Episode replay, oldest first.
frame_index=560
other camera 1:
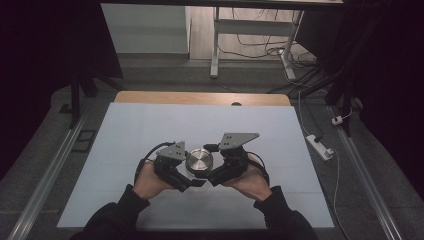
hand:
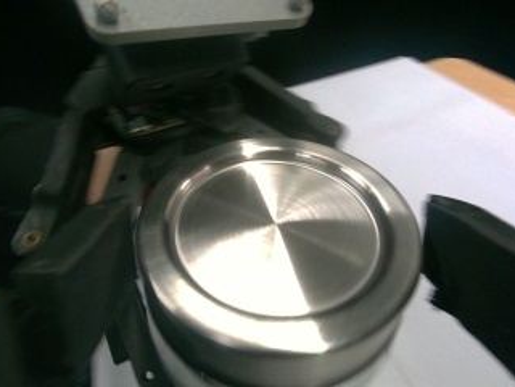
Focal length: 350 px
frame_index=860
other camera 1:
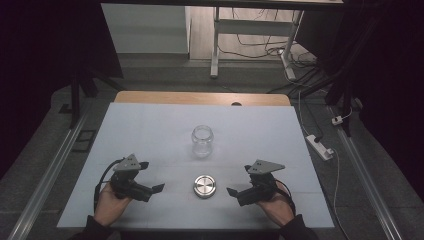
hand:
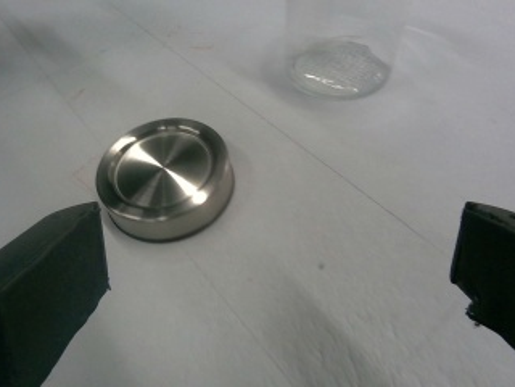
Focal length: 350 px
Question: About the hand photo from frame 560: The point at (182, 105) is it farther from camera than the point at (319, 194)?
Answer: Yes

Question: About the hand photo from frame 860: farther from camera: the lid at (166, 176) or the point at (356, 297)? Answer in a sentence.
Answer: For the lid at (166, 176) versus the point at (356, 297), the deeper object is the lid at (166, 176).

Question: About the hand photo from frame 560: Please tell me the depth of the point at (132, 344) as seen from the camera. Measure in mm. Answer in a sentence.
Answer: The point at (132, 344) sits 97 mm from the camera.

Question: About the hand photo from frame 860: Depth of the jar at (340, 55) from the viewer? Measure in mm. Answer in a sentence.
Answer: Relative to the camera, the jar at (340, 55) sits at a depth of 268 mm.

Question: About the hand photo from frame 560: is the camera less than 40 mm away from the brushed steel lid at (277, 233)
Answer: No

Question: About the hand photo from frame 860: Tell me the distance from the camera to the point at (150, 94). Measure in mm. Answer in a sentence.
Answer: Relative to the camera, the point at (150, 94) sits at a depth of 251 mm.

